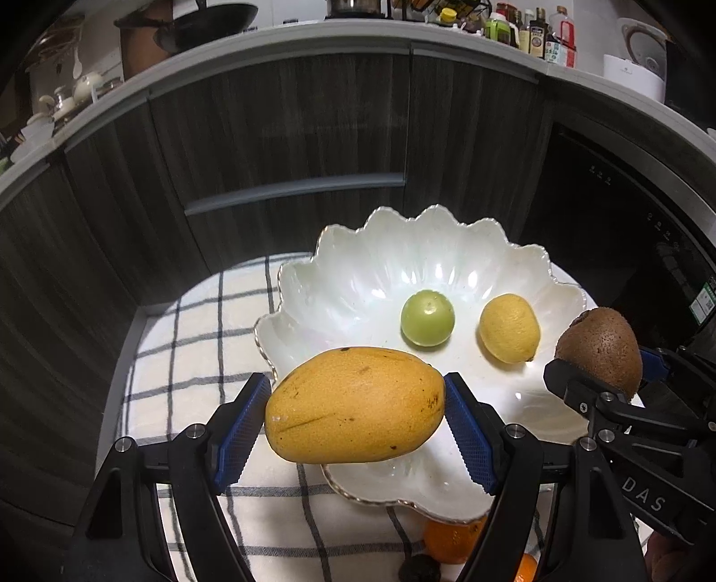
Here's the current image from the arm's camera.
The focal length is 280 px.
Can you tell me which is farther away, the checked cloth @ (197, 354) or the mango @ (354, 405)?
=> My answer is the checked cloth.
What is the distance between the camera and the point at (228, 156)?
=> About 0.533 m.
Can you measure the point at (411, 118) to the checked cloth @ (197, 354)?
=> About 0.625 m apart.
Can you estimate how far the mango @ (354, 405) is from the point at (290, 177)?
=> About 0.639 m, straight-line.
